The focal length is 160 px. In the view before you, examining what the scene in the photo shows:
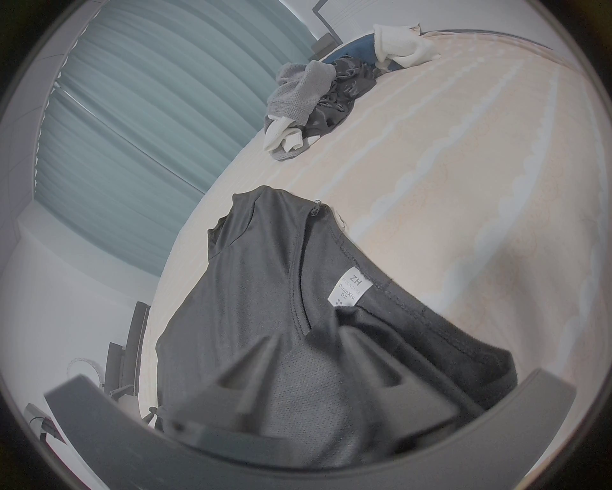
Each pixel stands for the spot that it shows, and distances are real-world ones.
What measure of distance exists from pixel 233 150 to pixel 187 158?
1.493 feet

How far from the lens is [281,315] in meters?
0.14

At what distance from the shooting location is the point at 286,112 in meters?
0.22

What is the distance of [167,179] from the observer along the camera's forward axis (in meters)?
1.27

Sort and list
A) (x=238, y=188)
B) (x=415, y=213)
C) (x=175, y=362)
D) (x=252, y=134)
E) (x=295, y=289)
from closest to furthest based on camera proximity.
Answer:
(x=415, y=213), (x=295, y=289), (x=175, y=362), (x=238, y=188), (x=252, y=134)

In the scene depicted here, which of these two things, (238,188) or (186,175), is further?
(186,175)

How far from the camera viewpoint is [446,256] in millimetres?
80

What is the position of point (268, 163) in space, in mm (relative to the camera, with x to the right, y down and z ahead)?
(-93, -203, 380)

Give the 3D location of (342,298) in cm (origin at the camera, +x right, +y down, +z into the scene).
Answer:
(2.5, 3.6, 10.8)

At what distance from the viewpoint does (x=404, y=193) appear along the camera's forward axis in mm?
118

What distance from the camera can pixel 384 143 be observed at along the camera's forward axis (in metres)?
0.16

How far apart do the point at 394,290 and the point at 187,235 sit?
1000 mm

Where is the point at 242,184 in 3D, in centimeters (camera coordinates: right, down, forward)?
(-18.1, -17.5, 44.4)

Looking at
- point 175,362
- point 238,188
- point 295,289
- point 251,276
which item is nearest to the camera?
point 295,289

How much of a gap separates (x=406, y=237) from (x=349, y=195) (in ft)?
0.24

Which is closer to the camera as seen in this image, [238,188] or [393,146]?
[393,146]

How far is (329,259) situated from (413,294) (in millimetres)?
69

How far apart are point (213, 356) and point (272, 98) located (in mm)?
411

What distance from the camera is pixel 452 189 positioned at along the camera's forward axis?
0.09 meters

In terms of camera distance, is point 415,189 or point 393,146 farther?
point 393,146

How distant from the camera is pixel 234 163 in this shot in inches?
33.13

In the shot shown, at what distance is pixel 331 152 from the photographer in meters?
0.22
